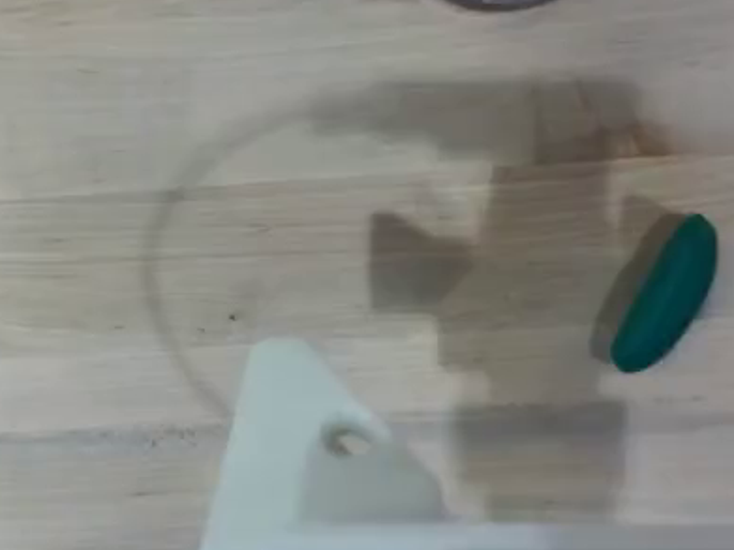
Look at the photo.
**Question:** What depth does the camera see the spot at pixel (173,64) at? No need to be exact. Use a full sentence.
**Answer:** The photo places the spot at pixel (173,64) at a depth of 408 millimetres.

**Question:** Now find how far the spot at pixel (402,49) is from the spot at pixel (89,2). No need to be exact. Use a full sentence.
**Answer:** Measured in 3D, the distance from the spot at pixel (89,2) to the spot at pixel (402,49) is 184 millimetres.

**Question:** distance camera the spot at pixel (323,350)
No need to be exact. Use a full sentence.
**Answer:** The estimated depth of the spot at pixel (323,350) from the camera is 399 millimetres.

